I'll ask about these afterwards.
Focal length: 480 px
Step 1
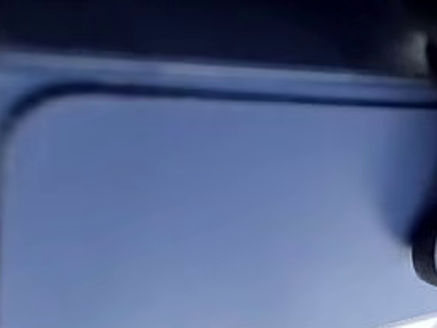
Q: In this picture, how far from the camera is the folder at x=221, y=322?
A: about 3.7 inches
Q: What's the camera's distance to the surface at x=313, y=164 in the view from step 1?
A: about 2.8 inches
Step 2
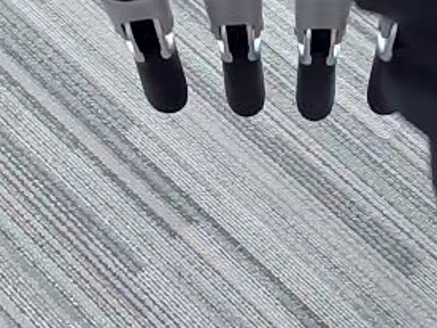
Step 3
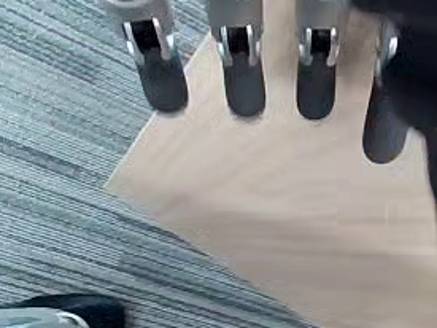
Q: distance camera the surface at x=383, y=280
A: about 12.1 inches
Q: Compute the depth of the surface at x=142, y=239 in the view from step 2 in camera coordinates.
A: about 20.9 inches
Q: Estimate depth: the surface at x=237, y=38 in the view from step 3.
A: about 5.7 inches
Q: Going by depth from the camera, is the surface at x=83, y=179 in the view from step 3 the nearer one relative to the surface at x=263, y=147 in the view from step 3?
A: no
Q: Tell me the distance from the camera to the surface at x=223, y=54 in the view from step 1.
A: about 2.4 inches
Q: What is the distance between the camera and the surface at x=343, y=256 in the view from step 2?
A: about 20.2 inches
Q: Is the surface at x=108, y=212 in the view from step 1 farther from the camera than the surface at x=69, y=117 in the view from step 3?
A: no
